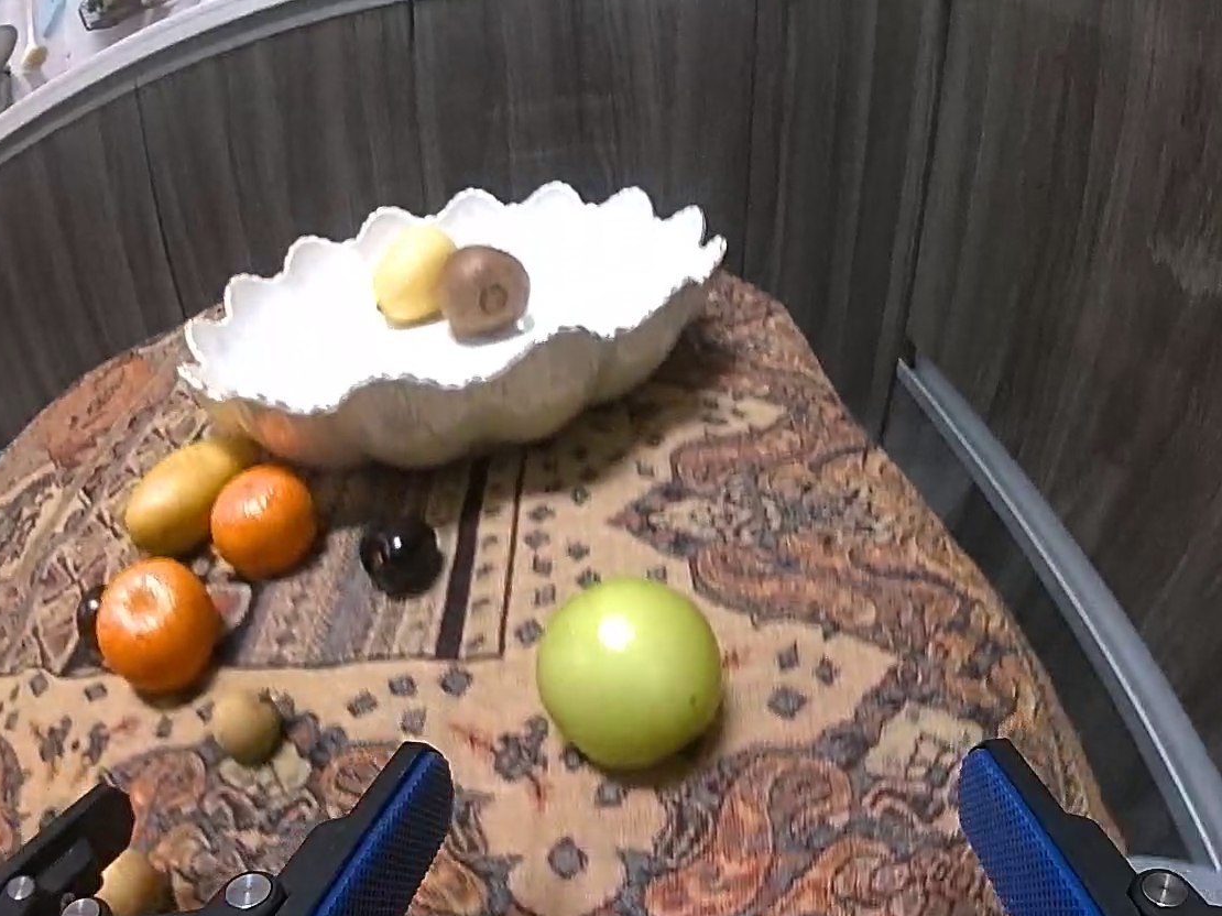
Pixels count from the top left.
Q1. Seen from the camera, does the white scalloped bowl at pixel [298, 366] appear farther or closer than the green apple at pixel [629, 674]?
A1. farther

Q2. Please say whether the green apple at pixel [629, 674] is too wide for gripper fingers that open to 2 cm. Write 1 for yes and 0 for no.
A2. 1

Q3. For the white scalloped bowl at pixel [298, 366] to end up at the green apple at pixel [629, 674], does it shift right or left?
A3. right

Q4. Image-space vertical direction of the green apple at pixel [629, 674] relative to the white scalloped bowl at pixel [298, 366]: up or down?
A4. down

